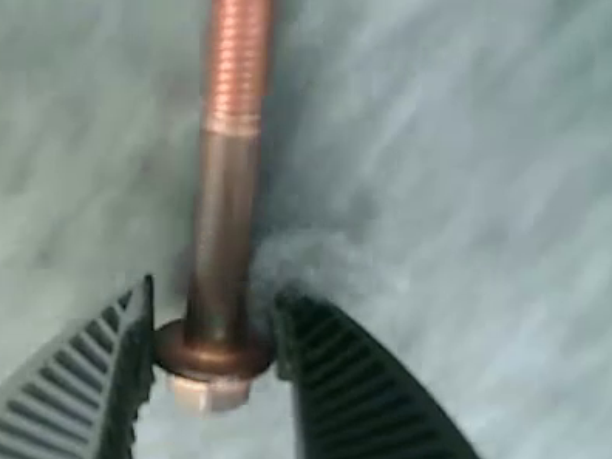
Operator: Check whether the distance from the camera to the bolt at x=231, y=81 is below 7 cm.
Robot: no
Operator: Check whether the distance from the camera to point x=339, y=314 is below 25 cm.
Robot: yes
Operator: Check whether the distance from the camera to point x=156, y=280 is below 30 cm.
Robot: yes
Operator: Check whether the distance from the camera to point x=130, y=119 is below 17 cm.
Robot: yes
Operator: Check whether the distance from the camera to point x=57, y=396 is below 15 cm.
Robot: yes
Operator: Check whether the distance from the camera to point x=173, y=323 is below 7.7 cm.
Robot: no
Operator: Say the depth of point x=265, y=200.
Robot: 12.8 cm
